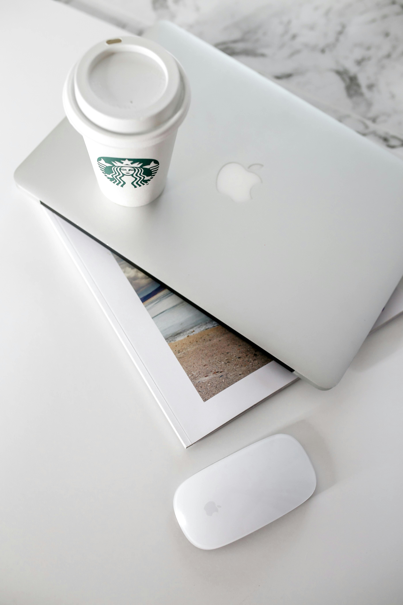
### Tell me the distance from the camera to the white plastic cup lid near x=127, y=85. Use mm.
285

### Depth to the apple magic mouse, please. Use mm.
374

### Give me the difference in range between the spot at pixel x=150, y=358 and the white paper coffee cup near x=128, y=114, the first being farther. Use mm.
130

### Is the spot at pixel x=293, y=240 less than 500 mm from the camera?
yep

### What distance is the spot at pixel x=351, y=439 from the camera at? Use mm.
410

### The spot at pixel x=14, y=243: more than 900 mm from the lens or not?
nope

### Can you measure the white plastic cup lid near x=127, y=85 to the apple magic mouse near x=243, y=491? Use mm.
306

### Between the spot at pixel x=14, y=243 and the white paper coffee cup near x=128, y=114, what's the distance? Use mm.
217

